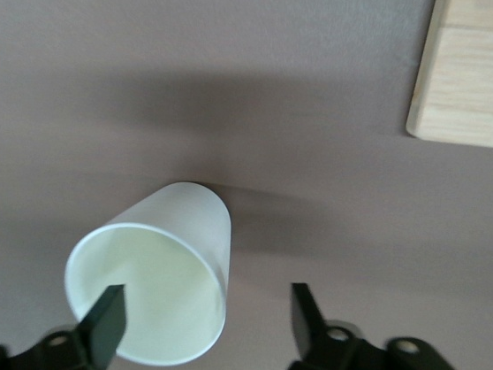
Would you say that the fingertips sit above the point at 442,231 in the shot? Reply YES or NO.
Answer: NO
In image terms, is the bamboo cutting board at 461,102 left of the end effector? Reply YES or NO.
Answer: NO
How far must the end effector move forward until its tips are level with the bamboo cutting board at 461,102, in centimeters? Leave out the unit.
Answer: 1.7
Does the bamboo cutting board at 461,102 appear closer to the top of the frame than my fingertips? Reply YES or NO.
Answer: YES
